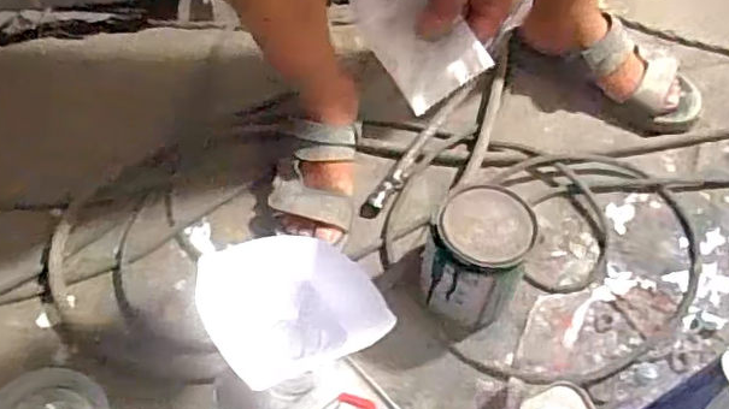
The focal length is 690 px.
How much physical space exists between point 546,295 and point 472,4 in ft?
1.43

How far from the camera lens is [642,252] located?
82.1 centimetres

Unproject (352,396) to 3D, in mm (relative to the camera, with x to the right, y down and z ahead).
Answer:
(-10, 165, 590)

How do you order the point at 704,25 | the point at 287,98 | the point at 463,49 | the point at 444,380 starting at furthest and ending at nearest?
the point at 704,25, the point at 287,98, the point at 444,380, the point at 463,49

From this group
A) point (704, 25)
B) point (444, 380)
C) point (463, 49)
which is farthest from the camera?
point (704, 25)

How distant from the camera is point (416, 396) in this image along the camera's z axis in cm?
75.1

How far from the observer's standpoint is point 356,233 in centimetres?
83.2

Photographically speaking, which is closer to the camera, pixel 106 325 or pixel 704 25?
pixel 106 325

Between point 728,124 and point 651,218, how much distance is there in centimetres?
19.6

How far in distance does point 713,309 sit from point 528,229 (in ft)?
0.86

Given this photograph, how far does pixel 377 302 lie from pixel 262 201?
0.39 meters

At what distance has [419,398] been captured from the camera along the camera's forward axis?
749 millimetres

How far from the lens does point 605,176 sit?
34.51 inches

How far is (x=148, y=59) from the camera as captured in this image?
995mm

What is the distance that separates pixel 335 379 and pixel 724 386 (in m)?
0.30

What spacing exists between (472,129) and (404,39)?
0.42 m

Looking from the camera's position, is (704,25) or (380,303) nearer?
(380,303)

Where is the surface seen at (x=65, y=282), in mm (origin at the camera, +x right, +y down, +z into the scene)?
(-348, 91, 794)

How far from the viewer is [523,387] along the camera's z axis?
720mm

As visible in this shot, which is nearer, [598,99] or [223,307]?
[223,307]

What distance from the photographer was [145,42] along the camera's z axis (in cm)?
100.8

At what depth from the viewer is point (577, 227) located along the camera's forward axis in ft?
2.77

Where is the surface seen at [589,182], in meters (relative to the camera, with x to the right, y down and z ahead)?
(0.282, -0.028, 0.864)
